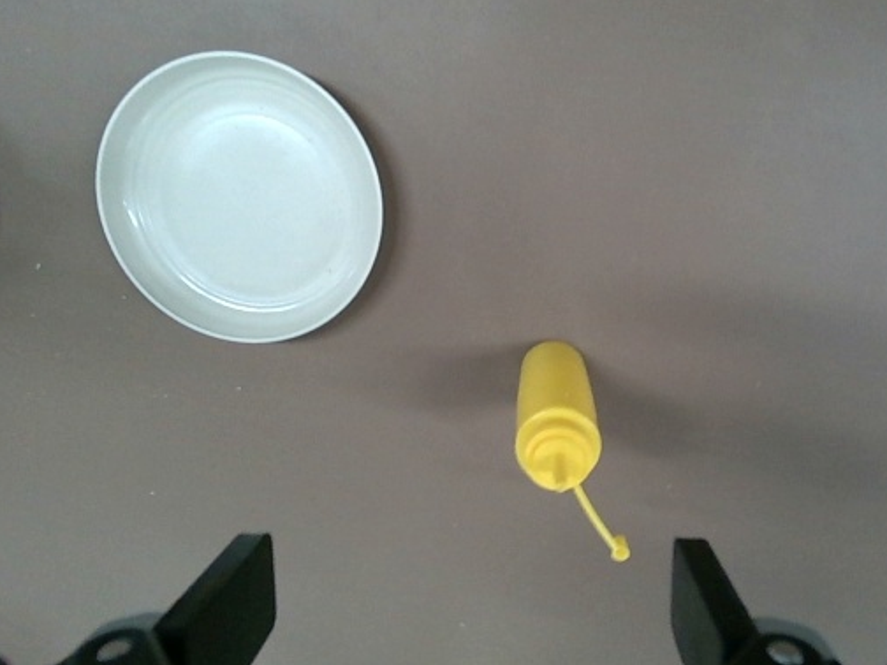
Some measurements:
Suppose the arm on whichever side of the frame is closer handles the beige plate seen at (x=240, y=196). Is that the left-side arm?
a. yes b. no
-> a
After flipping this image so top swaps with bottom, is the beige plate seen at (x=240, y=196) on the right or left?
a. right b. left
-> b
